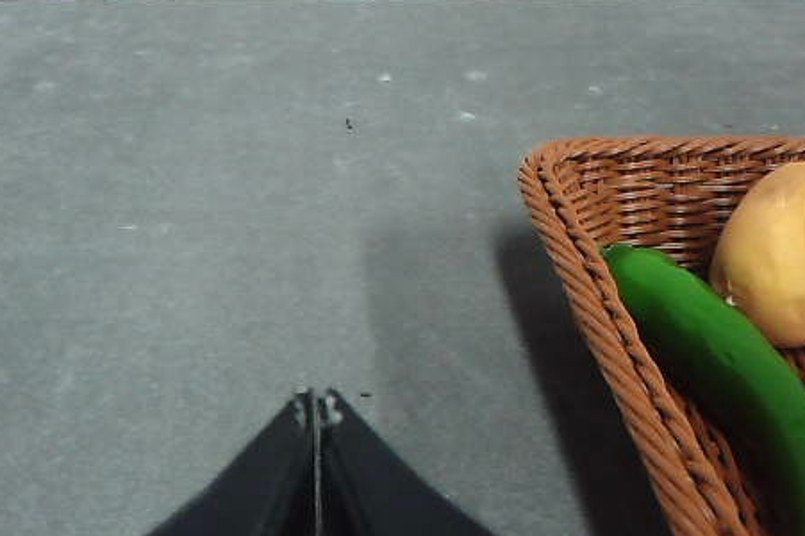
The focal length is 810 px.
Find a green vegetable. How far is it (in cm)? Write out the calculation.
Position in the image: (702, 340)
Edge pixels: (721, 426), (797, 376)
Span in pixels = sqrt((797 - 721)^2 + (426 - 376)^2) = 91 px
Physical span ≈ 2.8 cm
Depth = focal length * physical span / span in pixels = 810 * 2.8 / 91 = 24.9 cm
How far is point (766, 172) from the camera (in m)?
0.34
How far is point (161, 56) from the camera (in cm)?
61.1
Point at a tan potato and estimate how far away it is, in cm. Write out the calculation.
Position in the image: (793, 261)
Edge pixels: (791, 163), (791, 345)
Span in pixels = 345 - 163 = 182 px
Physical span ≈ 6.8 cm
Depth = focal length * physical span / span in pixels = 810 * 6.8 / 182 = 30.3 cm
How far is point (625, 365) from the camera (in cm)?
22.6
